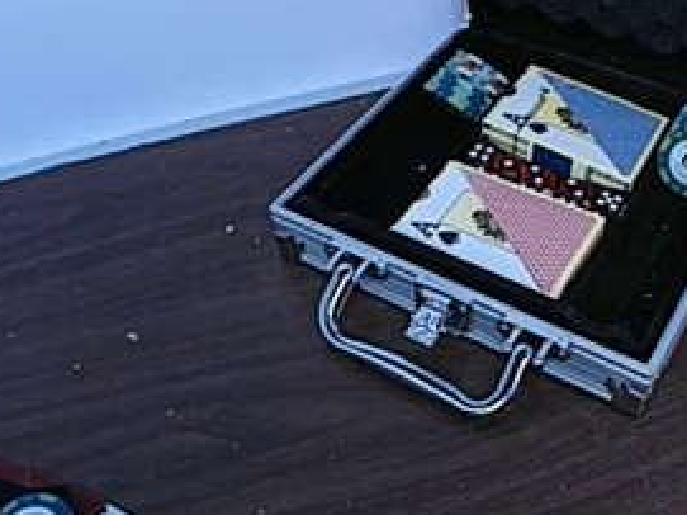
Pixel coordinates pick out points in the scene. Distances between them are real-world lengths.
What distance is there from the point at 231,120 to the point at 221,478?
265 millimetres

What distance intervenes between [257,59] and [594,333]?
29.6 cm

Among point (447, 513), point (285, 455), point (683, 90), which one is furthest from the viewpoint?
point (683, 90)

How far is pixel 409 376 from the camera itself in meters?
0.39

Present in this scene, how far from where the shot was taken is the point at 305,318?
425 millimetres

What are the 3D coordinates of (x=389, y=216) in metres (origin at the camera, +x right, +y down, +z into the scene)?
(0.023, -0.020, 0.429)

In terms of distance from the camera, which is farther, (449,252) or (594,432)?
(449,252)

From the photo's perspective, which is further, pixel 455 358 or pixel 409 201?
pixel 409 201

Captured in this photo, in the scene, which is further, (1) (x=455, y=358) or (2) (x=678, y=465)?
(1) (x=455, y=358)

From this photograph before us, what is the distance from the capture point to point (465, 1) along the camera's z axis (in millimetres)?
526

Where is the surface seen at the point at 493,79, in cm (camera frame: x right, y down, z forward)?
(8.9, -10.4, 49.7)

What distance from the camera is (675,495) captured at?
33.7 centimetres

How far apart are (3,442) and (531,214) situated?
282 mm

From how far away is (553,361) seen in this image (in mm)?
373

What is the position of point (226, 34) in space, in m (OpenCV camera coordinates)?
(-0.072, -0.142, 0.531)

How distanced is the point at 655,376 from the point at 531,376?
62 mm

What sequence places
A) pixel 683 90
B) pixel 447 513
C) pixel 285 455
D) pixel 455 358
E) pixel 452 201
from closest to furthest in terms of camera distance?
1. pixel 447 513
2. pixel 285 455
3. pixel 455 358
4. pixel 452 201
5. pixel 683 90

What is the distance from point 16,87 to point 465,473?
14.43 inches

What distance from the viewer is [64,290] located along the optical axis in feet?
1.49

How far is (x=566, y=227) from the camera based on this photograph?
0.42 meters

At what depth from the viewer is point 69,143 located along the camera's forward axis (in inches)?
21.76

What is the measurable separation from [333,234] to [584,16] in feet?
0.72

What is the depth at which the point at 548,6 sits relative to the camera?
0.51 meters
